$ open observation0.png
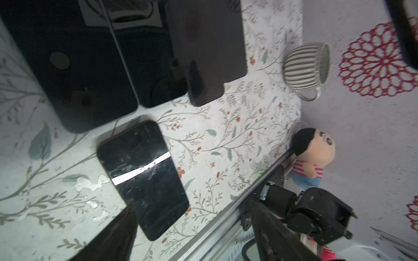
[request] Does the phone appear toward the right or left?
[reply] Left.
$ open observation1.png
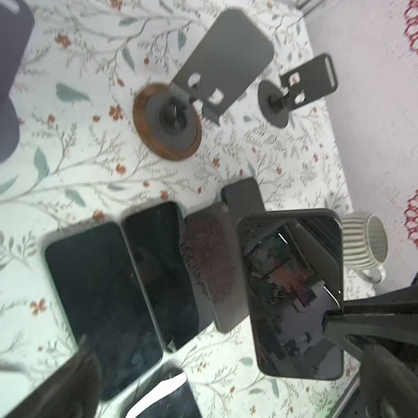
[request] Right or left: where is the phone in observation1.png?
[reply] Left.
